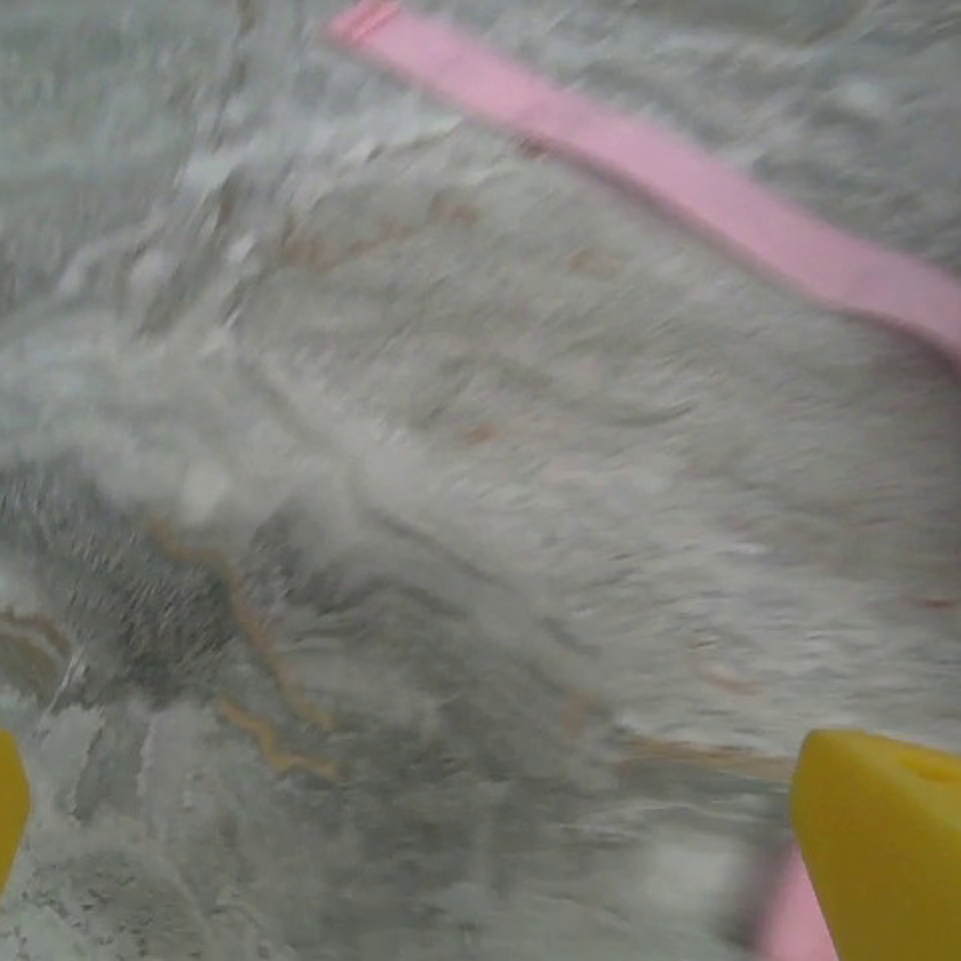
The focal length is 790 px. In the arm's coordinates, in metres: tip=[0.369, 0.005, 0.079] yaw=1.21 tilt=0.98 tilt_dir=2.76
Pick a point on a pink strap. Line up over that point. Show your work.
Pink strap: at (685, 191)
Where the gripper would land: (383, 828)
Offset right in the image ≈ 0.083 m
Offset up in the image ≈ 0.165 m
Image right, in the arm's axes = (cos(yaw), sin(yaw)) = (cos(1.21), sin(1.21)) = (0.353, 0.936)
Image up, in the arm's axes = (-sin(yaw), cos(yaw)) = (-0.936, 0.353)
Move = offset right × image right + offset up × image up = 0.083 × (0.353, 0.936) + 0.165 × (-0.936, 0.353) = (-0.125, 0.136) m
Goal = tip + move = (0.369, 0.005) + (-0.125, 0.136) = (0.244, 0.141) m
Distance to move = √((-0.125)² + 0.136²) = 0.185 m
Lined up to begin with (within 0.02 m)? 0.185 ≥ 0.02, so no
